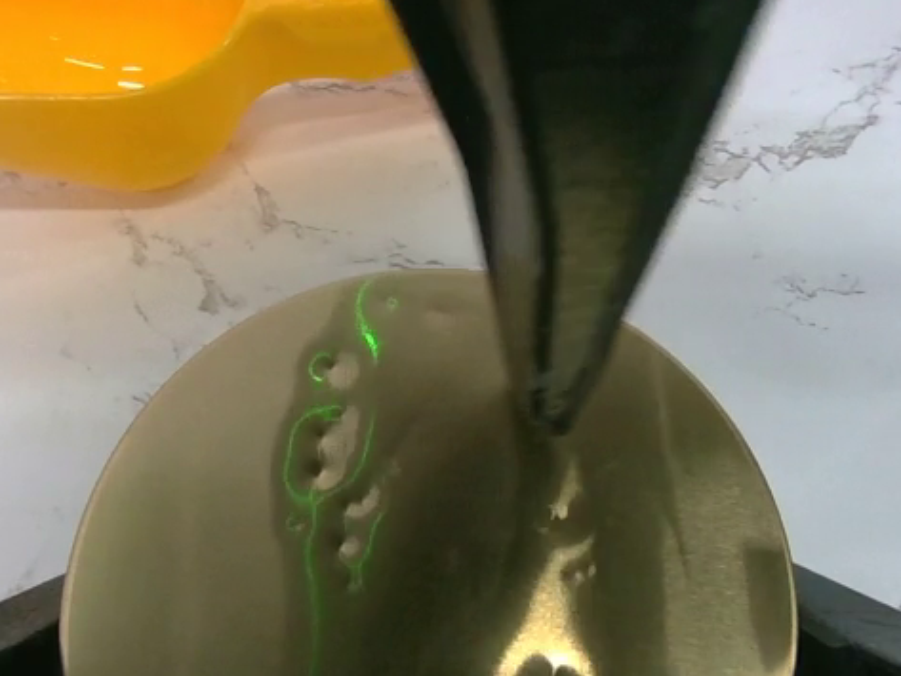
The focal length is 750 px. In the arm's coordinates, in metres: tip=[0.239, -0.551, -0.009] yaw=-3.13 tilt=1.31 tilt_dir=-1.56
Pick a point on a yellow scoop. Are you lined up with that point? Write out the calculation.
Yellow scoop: pixel (88, 73)
Where the gripper would land, going straight down: (440, 517)
Offset right in the picture ~ -0.089 m
Offset up in the picture ~ 0.112 m
Picture right, in the arm's axes = (cos(yaw), sin(yaw)) = (cos(-3.13), sin(-3.13)) = (-1.000, -0.012)
Picture up, in the arm's axes = (-sin(yaw), cos(yaw)) = (0.012, -1.000)
Move = offset right * picture right + offset up * picture up = -0.089 * (-1.000, -0.012) + 0.112 * (0.012, -1.000) = (0.090, -0.111) m
New position = tip + move = (0.239, -0.551) + (0.090, -0.111) = (0.329, -0.662) m
Distance to move = sqrt(0.090**2 + (-0.111)**2) = 0.143 m
Lined up (within 0.02 m)? 0.143 >= 0.02, so no
